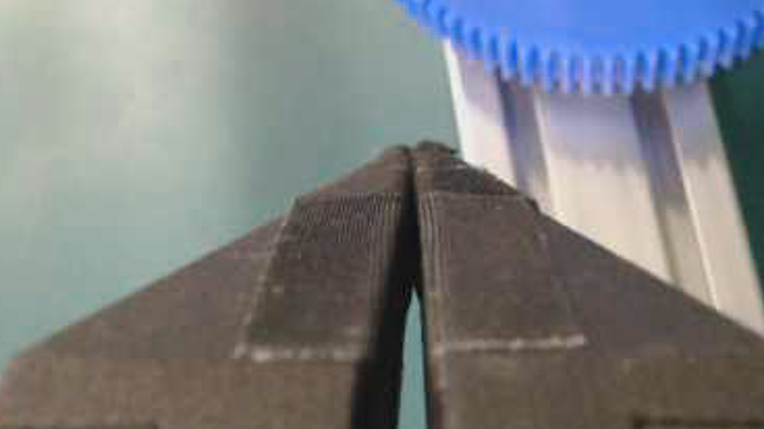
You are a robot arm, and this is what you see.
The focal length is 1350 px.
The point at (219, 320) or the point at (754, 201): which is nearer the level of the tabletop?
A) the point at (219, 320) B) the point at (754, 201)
B)
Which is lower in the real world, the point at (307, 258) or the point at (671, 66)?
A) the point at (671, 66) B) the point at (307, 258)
A)
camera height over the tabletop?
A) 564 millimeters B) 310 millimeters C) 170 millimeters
B)
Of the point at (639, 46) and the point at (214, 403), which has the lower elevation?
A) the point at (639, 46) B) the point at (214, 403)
A)
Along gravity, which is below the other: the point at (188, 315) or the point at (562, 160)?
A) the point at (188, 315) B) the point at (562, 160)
B)
